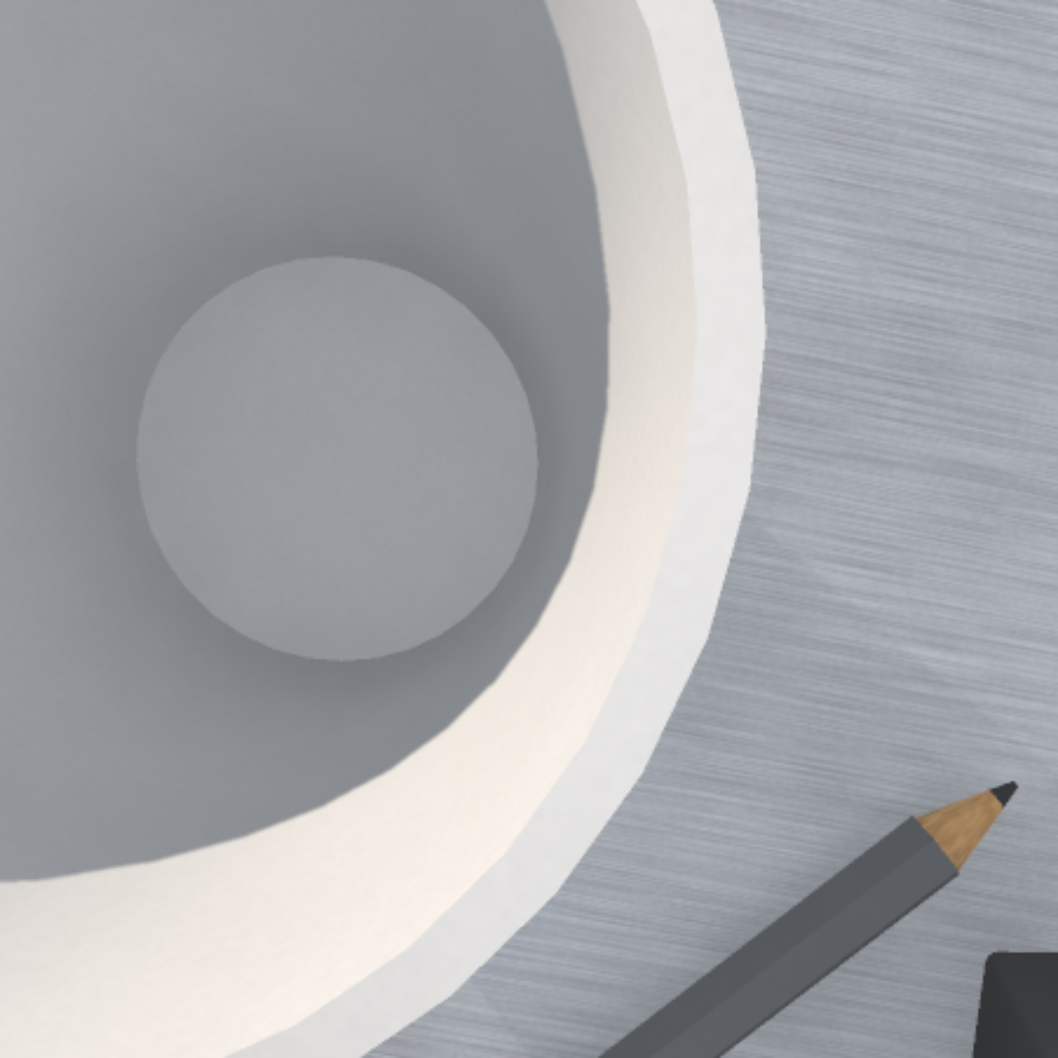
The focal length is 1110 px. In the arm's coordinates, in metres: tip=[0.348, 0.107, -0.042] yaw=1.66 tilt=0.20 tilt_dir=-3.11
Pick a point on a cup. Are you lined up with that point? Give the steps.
Cup: at (317, 510)
Where the gripper would land: (601, 1008)
Offset right in the image ≈ -0.037 m
Offset up in the image ≈ 0.065 m
Image right, in the arm's axes = (cos(yaw), sin(yaw)) = (cos(1.66), sin(1.66)) = (-0.089, 0.996)
Image up, in the arm's axes = (-sin(yaw), cos(yaw)) = (-0.996, -0.089)
Move = offset right * image right + offset up * image up = -0.037 * (-0.089, 0.996) + 0.065 * (-0.996, -0.089) = (-0.061, -0.043) m
Goal = tip + move = (0.348, 0.107) + (-0.061, -0.043) = (0.287, 0.064) m
Distance to move = sqrt((-0.061)^2 + (-0.043)^2) = 0.075 m
Lined up (within 0.02 m)? 0.075 >= 0.02, so no
